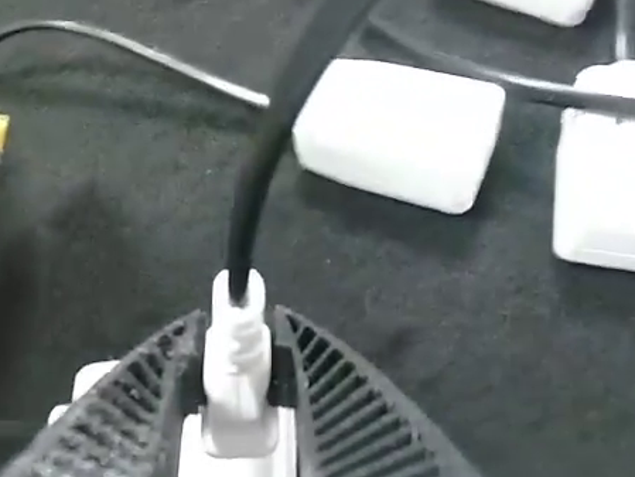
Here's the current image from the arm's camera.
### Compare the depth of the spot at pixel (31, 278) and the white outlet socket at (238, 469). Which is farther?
spot at pixel (31, 278)

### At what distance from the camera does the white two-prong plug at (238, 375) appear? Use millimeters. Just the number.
115

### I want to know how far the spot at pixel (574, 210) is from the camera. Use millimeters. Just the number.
152

